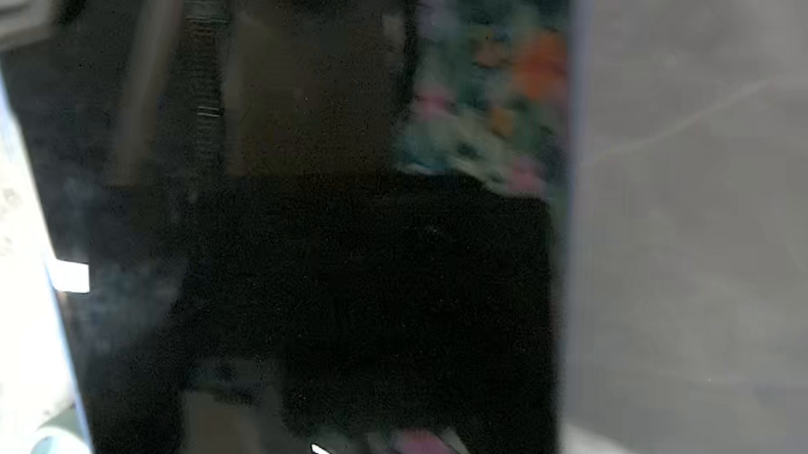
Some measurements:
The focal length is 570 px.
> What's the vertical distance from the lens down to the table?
roughly 11.4 cm
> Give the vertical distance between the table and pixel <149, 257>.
roughly 4.7 cm
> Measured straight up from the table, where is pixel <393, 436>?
roughly 2.6 cm
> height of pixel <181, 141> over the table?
roughly 4.6 cm
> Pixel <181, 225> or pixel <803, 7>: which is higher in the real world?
pixel <181, 225>
